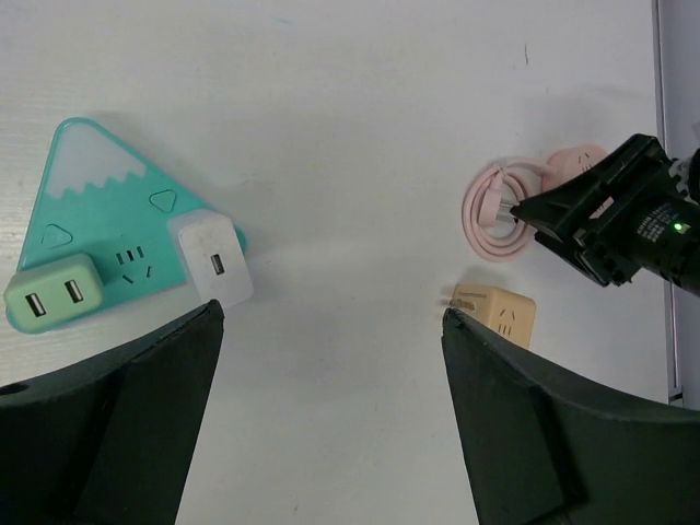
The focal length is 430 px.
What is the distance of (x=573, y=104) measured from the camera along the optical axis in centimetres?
50.4

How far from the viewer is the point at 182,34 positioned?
31.9 cm

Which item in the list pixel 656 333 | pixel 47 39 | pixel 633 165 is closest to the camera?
pixel 47 39

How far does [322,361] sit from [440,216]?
181mm

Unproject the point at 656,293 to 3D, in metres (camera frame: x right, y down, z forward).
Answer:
(0.421, 0.039, 0.578)

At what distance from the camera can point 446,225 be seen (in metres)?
0.426

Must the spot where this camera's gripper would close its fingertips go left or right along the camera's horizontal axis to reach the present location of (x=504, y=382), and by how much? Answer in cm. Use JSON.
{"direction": "right", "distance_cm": 4.0}

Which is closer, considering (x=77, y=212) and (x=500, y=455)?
(x=500, y=455)

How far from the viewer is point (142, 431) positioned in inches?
3.64

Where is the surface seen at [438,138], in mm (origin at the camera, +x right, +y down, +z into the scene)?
(88, -125, 420)

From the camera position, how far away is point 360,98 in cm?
38.3

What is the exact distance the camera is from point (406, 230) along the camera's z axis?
1.331 ft

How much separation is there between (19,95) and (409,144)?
0.303m

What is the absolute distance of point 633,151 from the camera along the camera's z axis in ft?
1.077

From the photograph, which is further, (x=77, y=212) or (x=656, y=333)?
(x=656, y=333)

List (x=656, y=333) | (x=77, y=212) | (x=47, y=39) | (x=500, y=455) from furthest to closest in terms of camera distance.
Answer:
(x=656, y=333)
(x=47, y=39)
(x=77, y=212)
(x=500, y=455)

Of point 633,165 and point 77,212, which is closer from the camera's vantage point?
point 77,212

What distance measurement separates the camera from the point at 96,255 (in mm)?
266

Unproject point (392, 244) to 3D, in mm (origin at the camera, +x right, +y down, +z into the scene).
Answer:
(41, -19, 399)

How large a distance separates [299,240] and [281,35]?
0.170m

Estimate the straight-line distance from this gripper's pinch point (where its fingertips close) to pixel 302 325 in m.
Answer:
0.218

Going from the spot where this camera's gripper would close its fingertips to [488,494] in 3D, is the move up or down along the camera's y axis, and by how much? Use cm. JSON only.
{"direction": "down", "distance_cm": 3.7}

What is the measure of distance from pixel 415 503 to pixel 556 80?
1.594 ft

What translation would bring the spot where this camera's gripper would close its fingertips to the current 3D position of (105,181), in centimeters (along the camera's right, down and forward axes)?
(-14.5, -7.0, 11.4)

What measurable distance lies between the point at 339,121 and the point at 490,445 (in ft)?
1.065

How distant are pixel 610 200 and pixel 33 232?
414 mm

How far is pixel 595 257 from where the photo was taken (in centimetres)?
34.2
